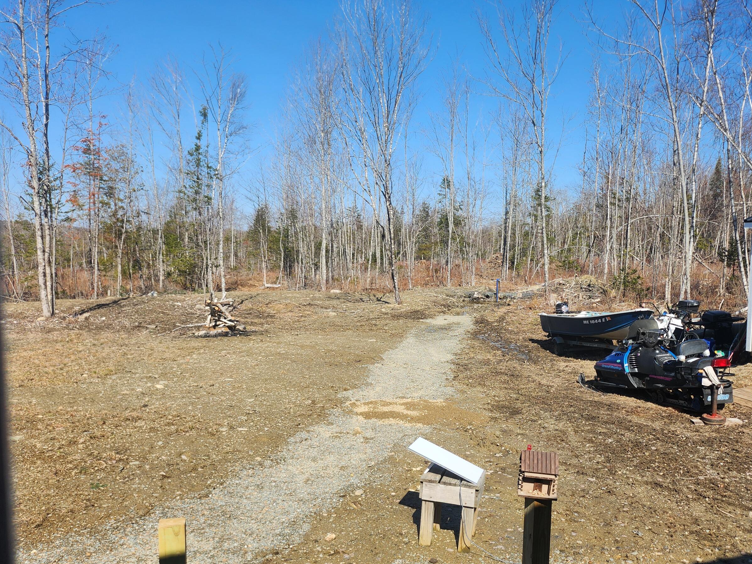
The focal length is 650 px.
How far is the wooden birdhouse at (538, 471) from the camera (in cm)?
305.0
